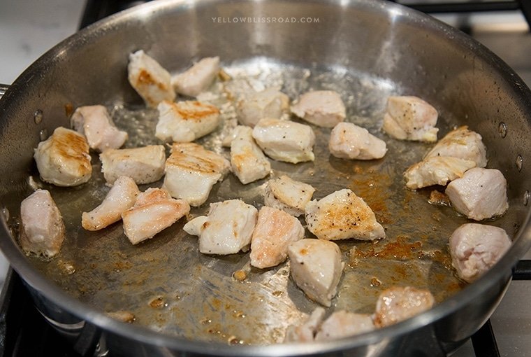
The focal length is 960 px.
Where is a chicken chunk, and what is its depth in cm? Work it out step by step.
Pixel: (342, 218)
Endpoints: (305, 211), (383, 227)
Size in the image = √((383 − 305)² + (227 − 211)²) = 80 px
Physical size ≈ 4.4 cm
Depth = focal length × physical size / size in the image = 960 × 4.4 / 80 = 52.8 cm
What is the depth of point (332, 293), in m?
0.503
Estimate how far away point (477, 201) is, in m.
0.539
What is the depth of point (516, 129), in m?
0.558
